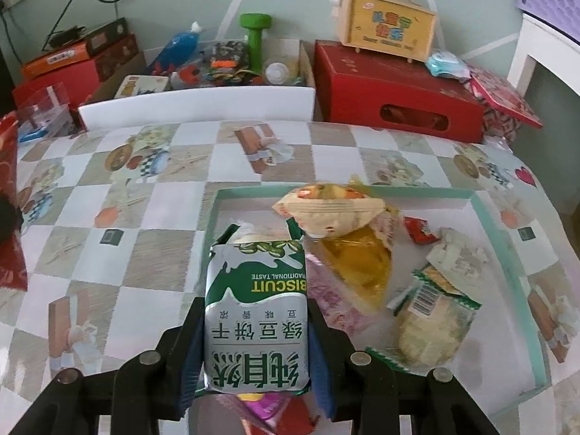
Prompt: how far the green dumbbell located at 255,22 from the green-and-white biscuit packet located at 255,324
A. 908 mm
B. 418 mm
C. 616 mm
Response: C

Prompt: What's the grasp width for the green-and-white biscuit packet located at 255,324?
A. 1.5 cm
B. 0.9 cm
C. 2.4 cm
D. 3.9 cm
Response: D

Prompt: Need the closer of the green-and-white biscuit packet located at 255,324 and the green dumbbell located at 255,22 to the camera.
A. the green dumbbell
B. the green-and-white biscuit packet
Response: B

